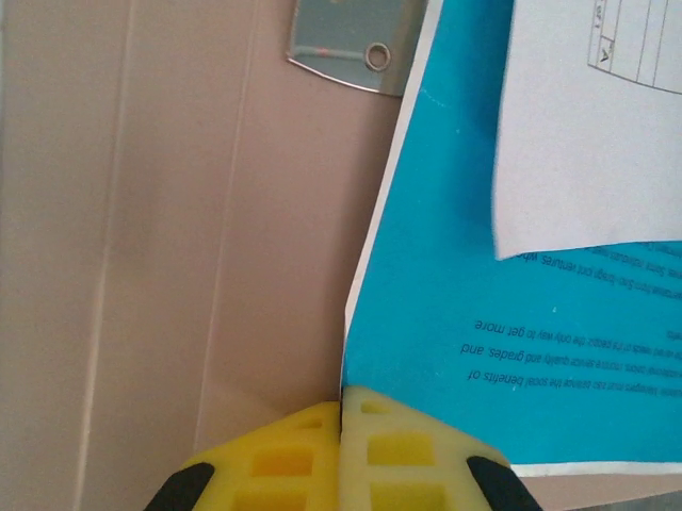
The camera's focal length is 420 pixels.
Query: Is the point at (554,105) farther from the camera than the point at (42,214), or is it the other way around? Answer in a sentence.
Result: Between the point at (554,105) and the point at (42,214), the greater distance from the camera belongs to the point at (554,105).
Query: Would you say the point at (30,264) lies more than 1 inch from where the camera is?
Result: yes
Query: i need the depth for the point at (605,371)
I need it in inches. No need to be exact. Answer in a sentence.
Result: The point at (605,371) is at a depth of 5 inches.
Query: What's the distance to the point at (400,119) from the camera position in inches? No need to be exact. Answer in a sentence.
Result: Looking through the camera, the point at (400,119) is about 4 inches away.
